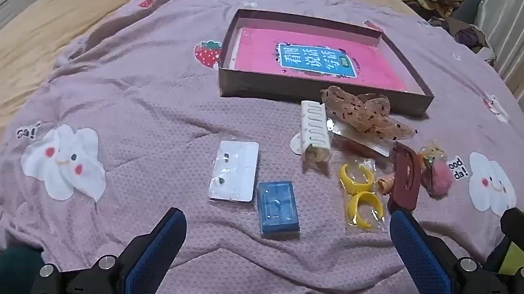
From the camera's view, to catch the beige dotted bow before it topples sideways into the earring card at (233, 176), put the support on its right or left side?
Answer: left
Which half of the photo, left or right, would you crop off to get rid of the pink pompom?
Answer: right
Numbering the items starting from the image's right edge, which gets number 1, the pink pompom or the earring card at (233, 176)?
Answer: the pink pompom
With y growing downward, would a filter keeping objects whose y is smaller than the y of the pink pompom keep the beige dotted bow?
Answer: yes
